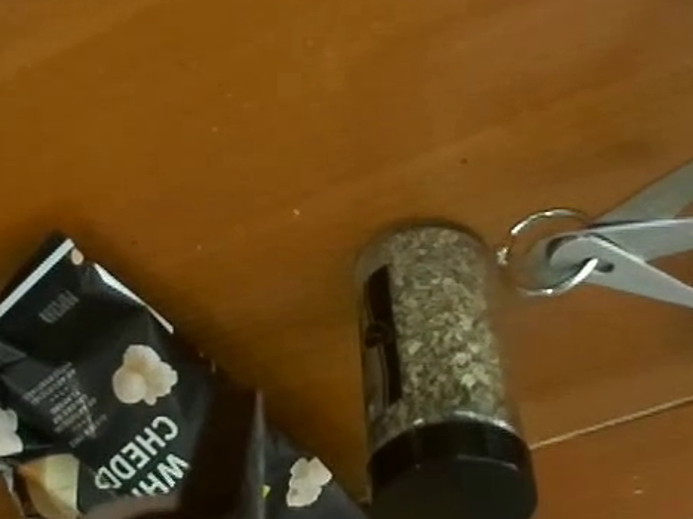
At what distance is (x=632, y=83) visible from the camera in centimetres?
29.5

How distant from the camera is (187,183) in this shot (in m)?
0.314

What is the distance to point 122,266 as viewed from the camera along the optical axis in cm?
33.7

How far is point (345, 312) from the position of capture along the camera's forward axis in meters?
0.356

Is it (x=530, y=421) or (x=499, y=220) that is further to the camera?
(x=530, y=421)

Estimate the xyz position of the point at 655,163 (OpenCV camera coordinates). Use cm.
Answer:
(9.0, -2.8, 31.6)

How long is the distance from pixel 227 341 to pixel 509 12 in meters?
0.150

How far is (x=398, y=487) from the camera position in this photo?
0.282 m

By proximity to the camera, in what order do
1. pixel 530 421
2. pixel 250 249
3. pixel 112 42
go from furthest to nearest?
pixel 530 421, pixel 250 249, pixel 112 42

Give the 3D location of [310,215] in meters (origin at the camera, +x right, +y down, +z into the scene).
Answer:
(-0.011, -0.013, 0.325)

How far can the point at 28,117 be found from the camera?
29.5cm

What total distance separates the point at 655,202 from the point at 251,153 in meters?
0.118

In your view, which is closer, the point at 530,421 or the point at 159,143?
the point at 159,143

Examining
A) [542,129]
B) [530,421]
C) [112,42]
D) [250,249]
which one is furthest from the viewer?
[530,421]

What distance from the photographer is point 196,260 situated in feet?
1.104

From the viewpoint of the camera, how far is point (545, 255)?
0.332m

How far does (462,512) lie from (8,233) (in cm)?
15.6

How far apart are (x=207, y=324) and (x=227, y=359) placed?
19mm

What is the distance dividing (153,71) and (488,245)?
0.382ft

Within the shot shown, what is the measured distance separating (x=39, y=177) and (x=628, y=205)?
169mm

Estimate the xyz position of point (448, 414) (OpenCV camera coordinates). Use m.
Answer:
(0.027, 0.041, 0.283)

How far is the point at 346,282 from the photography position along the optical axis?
13.64 inches

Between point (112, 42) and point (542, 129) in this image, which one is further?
point (542, 129)
